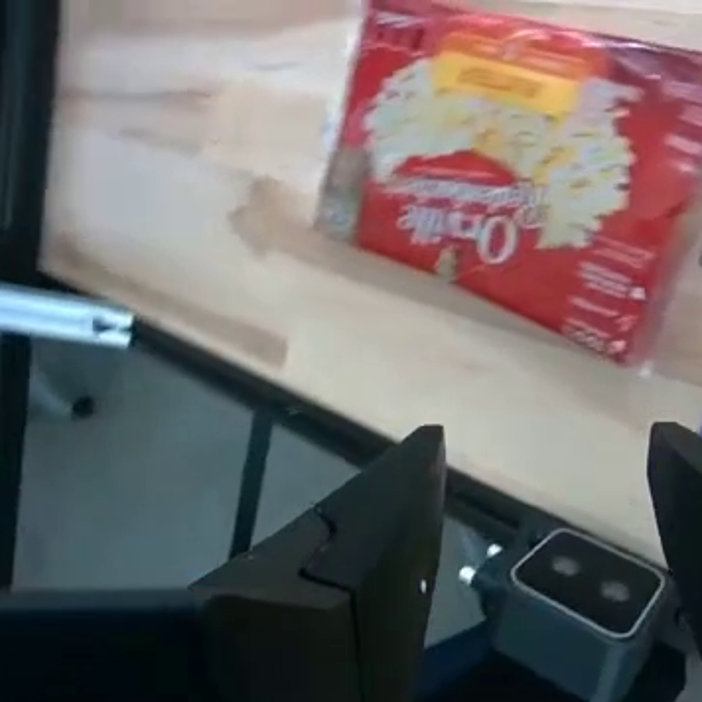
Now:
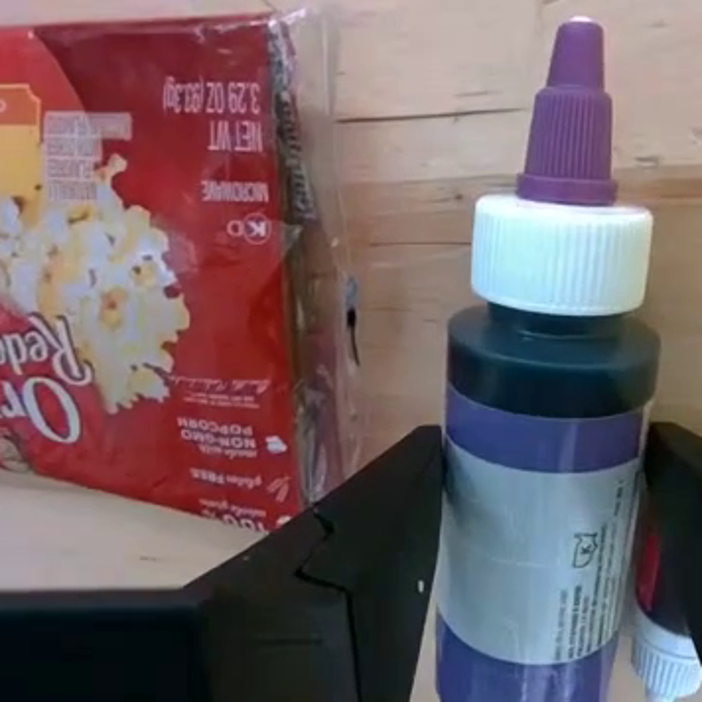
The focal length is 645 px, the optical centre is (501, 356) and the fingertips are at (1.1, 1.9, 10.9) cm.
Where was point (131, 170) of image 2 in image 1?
[627, 117]
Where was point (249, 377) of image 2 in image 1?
[643, 248]
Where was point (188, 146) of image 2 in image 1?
[669, 114]
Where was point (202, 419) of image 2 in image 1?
[599, 265]
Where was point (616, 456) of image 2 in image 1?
out of view
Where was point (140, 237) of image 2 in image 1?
[616, 154]
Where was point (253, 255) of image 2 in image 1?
[680, 181]
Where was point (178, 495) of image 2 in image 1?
[550, 312]
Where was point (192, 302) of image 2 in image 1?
[632, 196]
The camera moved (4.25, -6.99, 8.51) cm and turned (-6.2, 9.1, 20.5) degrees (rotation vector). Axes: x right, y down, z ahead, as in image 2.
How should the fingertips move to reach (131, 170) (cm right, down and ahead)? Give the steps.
In image 1: (627, 117)
Lens distortion: small
Corrected for the turn = (627, 117) rotated by (6.2, -9.1, -20.5) degrees = (421, 25)
Parallax in x = 421 − 131 = 290 px
Pixels from centre = 421 − 501 = -80 px
Depth = (focal length × move right − pixels from centre × move ahead) / parallax = (645 × 4.25 − (-80) × 8.51) / 290 = (2741.25 − (-680.8)) / 290 = 3422.05 / 290 = 11.8 cm
Right of the camera = (x − centre x) × depth / focal length = (131 − 501) × 11.8 / 645 = -6.8 cm
Down from the camera = (y − centre y) × depth / focal length = (170 − 356) × 11.8 / 645 = -3.4 cm
Offset = (right, down, depth) − fingertips = (-6.8, -3.4, 11.8) − (1.1, 1.9, 10.9) = (-7.9, -5.3, 0.9) cm
Is that point where the fingertips would close? no
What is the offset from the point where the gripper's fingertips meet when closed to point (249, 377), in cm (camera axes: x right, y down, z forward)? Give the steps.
In image 1: (643, 248)
Lens distortion: small
Corrected for the turn = (643, 248) rotated by (6.2, -9.1, -20.5) degrees = (483, 153)
Parallax in x = 483 − 249 = 234 px
Pixels from centre = 483 − 501 = -18 px
Depth = (focal length × move right − pixels from centre × move ahead) / parallax = (645 × 4.25 − (-18) × 8.51) / 234 = (2741.25 − (-153.18)) / 234 = 2894.43 / 234 = 12.4 cm
Right of the camera = (x − centre x) × depth / focal length = (249 − 501) × 12.4 / 645 = -4.8 cm
Down from the camera = (y − centre y) × depth / focal length = (377 − 356) × 12.4 / 645 = 0.4 cm
Offset = (right, down, depth) − fingertips = (-4.8, 0.4, 12.4) − (1.1, 1.9, 10.9) = (-5.9, -1.5, 1.5) cm
Is that point where the fingertips would close? no
